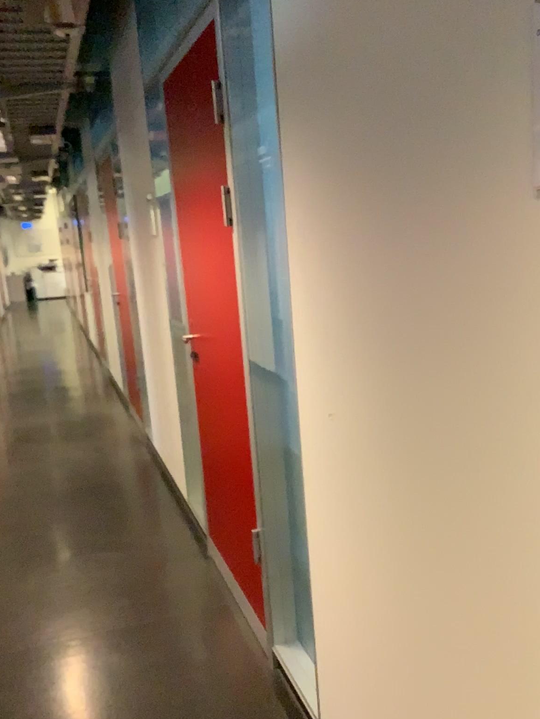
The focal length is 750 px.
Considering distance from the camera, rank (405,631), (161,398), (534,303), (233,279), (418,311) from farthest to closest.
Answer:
(161,398), (233,279), (405,631), (418,311), (534,303)

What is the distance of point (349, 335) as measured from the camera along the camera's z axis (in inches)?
61.2

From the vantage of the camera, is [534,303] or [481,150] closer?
[534,303]

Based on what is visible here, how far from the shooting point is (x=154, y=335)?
4243 mm

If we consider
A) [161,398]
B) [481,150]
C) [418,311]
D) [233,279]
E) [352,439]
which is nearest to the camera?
[481,150]

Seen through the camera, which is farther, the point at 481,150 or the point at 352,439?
the point at 352,439

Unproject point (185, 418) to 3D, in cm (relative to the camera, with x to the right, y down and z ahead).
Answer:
(-45, 32, 394)

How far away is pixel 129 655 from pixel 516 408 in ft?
6.96

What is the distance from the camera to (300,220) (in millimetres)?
1760

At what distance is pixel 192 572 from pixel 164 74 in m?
2.16

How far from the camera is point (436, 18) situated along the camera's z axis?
1.09 m

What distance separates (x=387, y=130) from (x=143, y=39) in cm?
276

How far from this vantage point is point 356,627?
1.71m

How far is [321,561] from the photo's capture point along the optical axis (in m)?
1.93

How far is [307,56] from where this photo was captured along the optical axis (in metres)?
1.58

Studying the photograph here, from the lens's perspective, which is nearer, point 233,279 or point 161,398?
point 233,279

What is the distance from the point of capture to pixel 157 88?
3.29 meters

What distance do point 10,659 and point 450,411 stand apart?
2193 millimetres

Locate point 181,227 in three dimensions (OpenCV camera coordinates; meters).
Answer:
(-0.39, -0.59, 3.33)

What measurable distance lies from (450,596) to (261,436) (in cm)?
126

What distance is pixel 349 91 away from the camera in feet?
4.61

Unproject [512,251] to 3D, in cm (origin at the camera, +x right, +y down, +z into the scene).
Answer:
(31, -14, 97)

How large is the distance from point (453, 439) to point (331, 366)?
0.53 m
